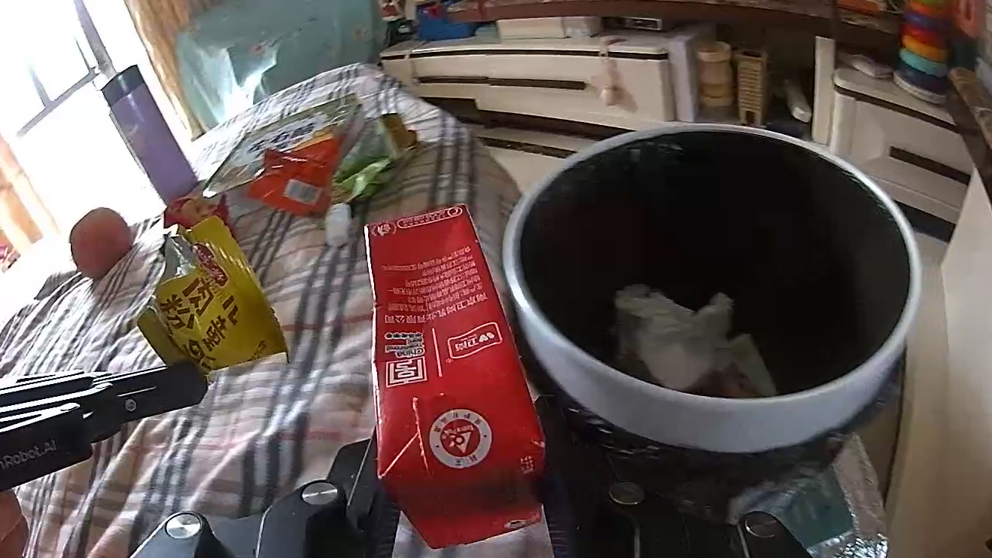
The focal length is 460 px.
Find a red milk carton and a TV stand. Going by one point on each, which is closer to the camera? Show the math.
Red milk carton: pixel (451, 365), depth ≈ 9.0 cm
TV stand: pixel (571, 71), depth ≈ 113.7 cm
Comparison: 9.0 < 113.7
Answer: red milk carton
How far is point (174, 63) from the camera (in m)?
1.834
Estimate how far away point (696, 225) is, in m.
0.272
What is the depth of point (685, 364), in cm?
22.8
